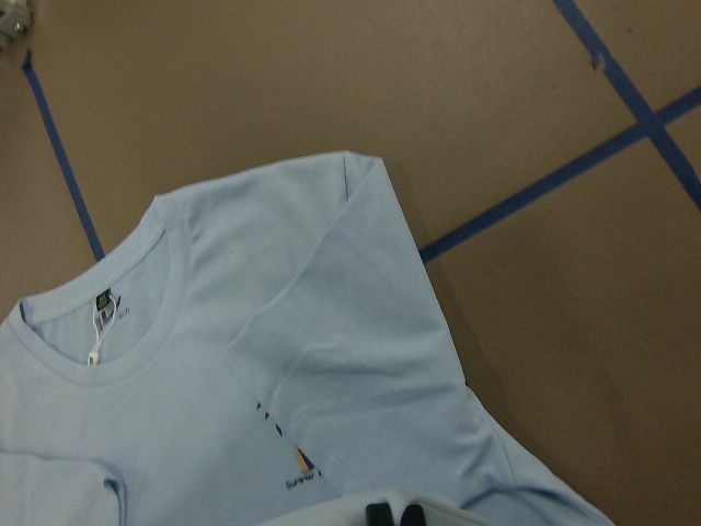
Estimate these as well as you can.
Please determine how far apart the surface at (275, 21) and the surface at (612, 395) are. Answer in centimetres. Approx. 35.1 cm.
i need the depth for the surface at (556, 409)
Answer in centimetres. Approx. 30.5 cm.
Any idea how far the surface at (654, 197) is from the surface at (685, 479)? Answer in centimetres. Approx. 16.0 cm.
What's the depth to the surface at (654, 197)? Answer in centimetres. Approx. 29.9 cm.
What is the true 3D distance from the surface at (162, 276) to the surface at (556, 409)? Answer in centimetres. Approx. 29.9 cm.
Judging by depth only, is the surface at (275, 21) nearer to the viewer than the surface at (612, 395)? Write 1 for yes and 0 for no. 0
